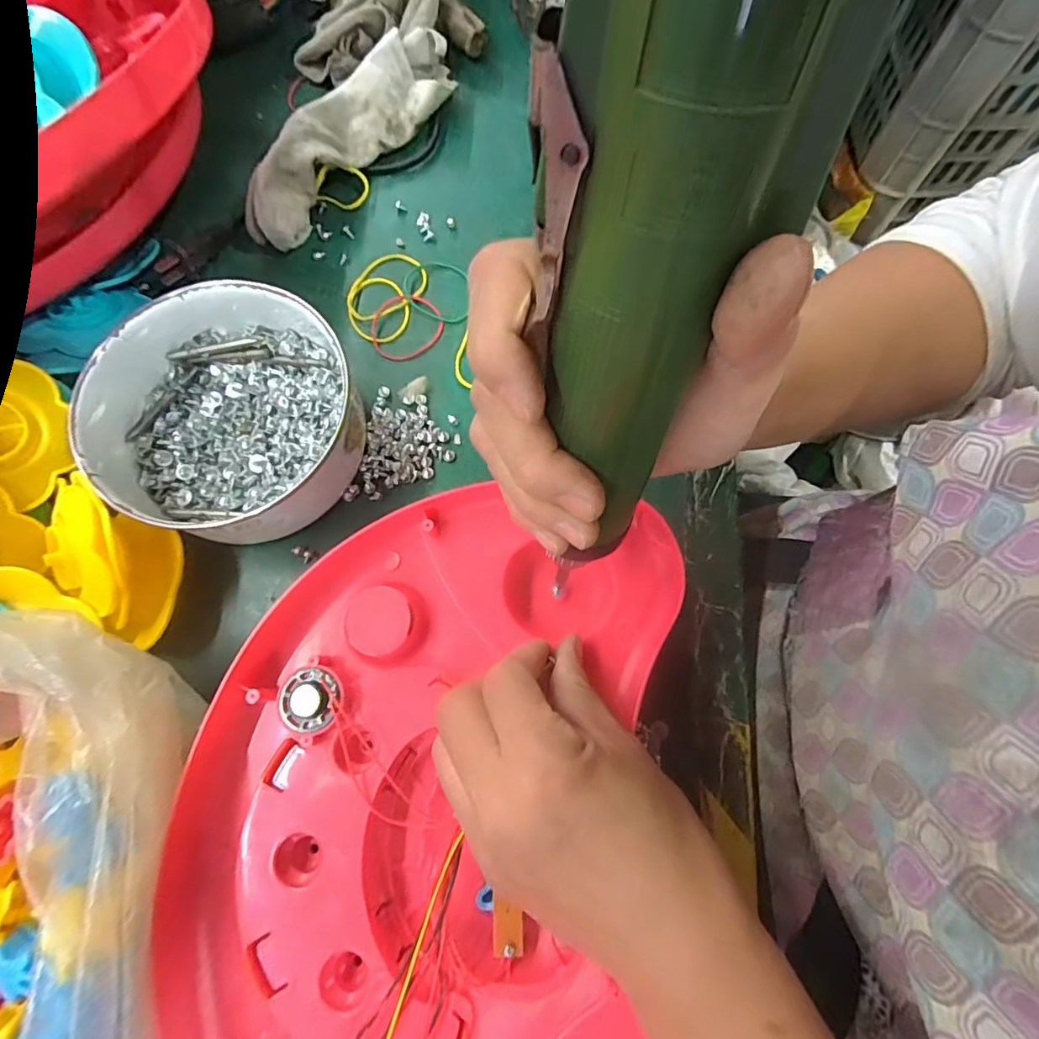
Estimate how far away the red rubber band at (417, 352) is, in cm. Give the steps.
Edge pixels: (373, 325), (445, 325)
Actual size ≈ 4.8 cm
Size in the image = 445 - 373 = 72 px
Focal length ≈ 530 px
Distance = focal length × actual size / size in the image = 530 × 4.8 / 72 = 35.3 cm
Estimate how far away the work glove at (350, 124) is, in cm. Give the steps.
Edge pixels: (245, 226), (444, 36)
Actual size ≈ 19.2 cm
Size in the image = √((444 - 245)² + (226 - 36)²) = 275 px
Distance = focal length × actual size / size in the image = 530 × 19.2 / 275 = 37.0 cm
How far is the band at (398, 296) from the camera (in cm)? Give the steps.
Edge pixels: (406, 254), (363, 339)
Actual size ≈ 6.4 cm
Size in the image = √((406 - 363)² + (339 - 254)²) = 95 px
Distance = focal length × actual size / size in the image = 530 × 6.4 / 95 = 35.7 cm
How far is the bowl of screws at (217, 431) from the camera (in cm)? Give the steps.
Edge pixels: (69, 420), (365, 418)
Actual size ≈ 16.8 cm
Size in the image = √((365 - 69)² + (420 - 418)²) = 296 px
Distance = focal length × actual size / size in the image = 530 × 16.8 / 296 = 30.1 cm
